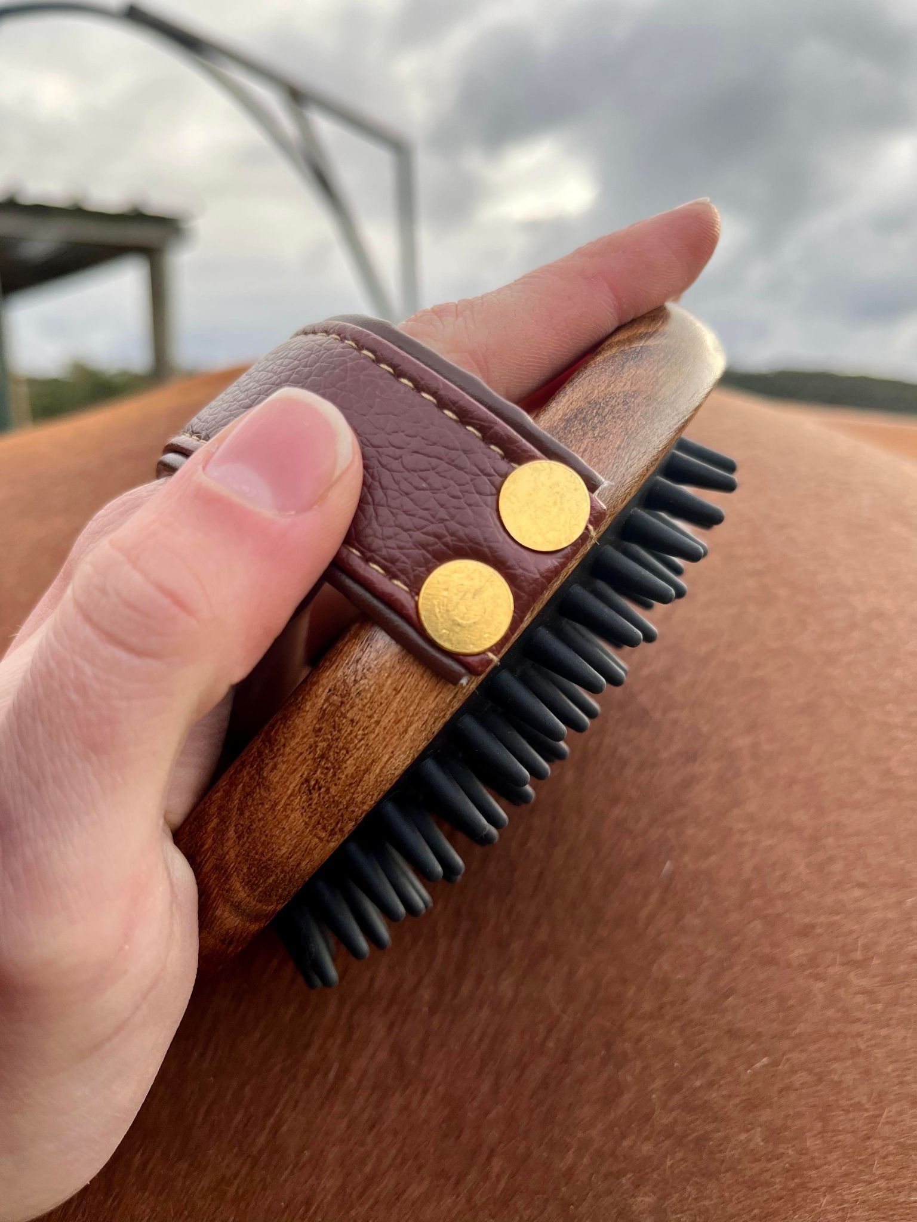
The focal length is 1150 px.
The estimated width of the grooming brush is 7.3 centimeters.
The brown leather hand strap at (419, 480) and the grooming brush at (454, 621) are 2.1 centimeters apart.
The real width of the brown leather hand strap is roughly 3.5 centimeters.
